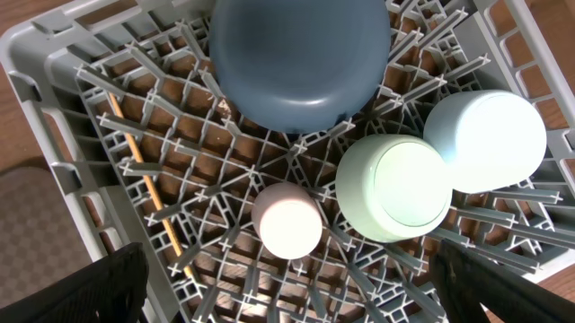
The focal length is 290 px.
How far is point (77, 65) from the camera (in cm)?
33.9
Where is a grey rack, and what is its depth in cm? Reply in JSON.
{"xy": [76, 57], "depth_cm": 32.9}
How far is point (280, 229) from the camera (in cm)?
26.4
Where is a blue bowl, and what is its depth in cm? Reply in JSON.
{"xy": [300, 49], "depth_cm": 28.0}
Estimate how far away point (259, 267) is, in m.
0.361
